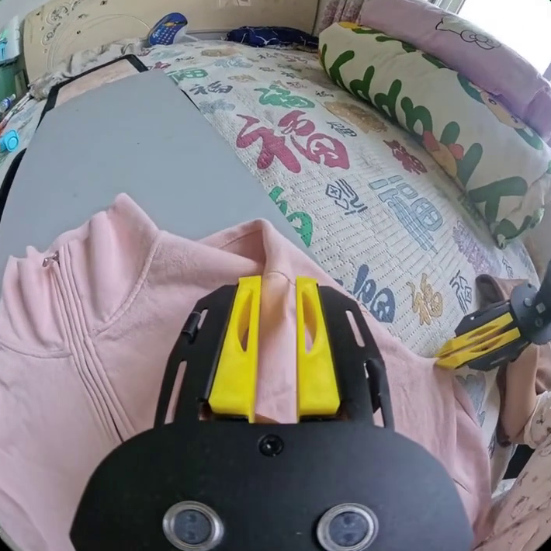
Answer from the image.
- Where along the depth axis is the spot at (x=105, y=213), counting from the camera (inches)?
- It's about 8.4 inches away.
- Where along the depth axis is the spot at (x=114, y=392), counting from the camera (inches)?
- It's about 6.3 inches away.
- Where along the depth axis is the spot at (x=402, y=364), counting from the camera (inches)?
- It's about 9.1 inches away.
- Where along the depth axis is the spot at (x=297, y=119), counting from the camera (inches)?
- It's about 17.8 inches away.
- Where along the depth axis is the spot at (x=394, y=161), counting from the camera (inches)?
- It's about 18.2 inches away.
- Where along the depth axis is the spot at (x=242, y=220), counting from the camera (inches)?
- It's about 11.3 inches away.
